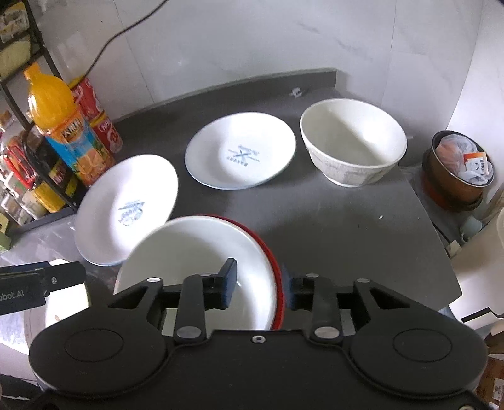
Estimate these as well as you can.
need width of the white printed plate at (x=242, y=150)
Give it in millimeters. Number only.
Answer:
181
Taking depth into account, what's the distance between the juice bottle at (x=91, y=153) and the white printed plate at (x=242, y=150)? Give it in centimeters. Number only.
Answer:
28.5
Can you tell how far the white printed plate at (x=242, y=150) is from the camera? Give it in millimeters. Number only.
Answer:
398
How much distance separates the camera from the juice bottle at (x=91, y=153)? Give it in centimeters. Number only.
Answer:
34.1
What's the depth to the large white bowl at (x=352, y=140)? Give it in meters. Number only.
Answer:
0.373
